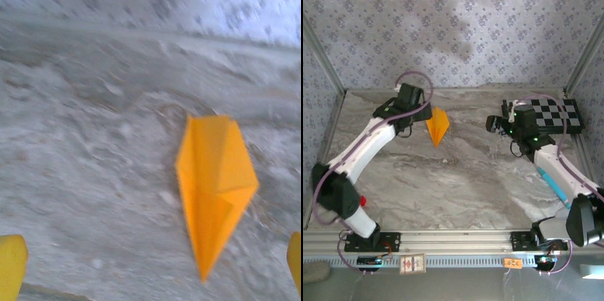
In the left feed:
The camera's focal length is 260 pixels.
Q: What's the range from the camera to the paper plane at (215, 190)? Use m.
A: Approximately 0.299 m.
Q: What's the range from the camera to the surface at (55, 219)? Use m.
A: Approximately 0.314 m.
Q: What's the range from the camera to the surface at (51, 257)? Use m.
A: Approximately 0.298 m.
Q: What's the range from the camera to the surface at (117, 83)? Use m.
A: Approximately 0.388 m.
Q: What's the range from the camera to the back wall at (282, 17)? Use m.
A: Approximately 0.392 m.
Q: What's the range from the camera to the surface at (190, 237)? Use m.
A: Approximately 0.312 m.
